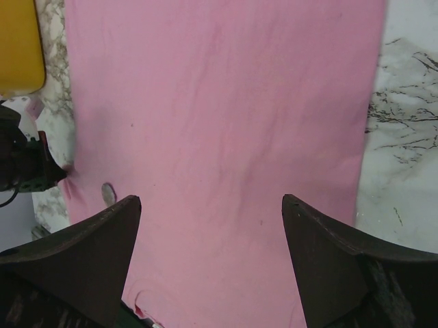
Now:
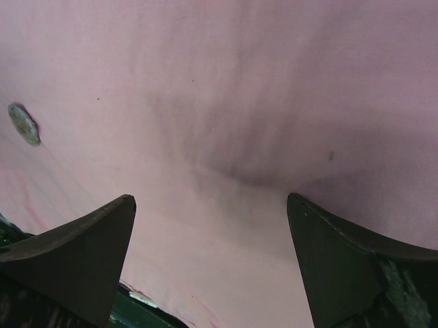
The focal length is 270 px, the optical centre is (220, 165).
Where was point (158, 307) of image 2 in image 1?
out of view
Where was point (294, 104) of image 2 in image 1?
[243, 195]
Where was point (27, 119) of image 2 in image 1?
[111, 193]
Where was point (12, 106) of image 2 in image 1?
[105, 185]
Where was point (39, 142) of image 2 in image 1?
hidden
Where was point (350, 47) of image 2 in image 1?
[262, 172]
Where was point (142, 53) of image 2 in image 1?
[179, 165]
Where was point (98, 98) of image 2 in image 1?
[154, 184]
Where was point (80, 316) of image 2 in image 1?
on the gripper
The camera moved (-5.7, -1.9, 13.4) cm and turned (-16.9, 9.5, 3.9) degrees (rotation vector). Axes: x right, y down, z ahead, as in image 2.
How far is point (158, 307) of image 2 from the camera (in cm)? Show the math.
Same point in image 1: out of view, so can't triangulate
Estimated depth ≈ 29.3 cm
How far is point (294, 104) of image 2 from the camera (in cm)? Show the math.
Same point in image 1: (243, 195)
Lens distortion: small
With the camera's turn undone = (243, 195) rotated by (16.9, -9.5, -3.9) degrees = (197, 114)
Disparity in x = 197 − 294 = -97 px
Pixels from centre = 197 − 220 = -23 px
Depth = (focal length × move right − pixels from centre × move ahead) / disparity = (270 × (-5.7) − (-23) × 13.4) / (-97) = (-1539 − (-308.2)) / (-97) = -1230.8 / (-97) = 12.7 cm
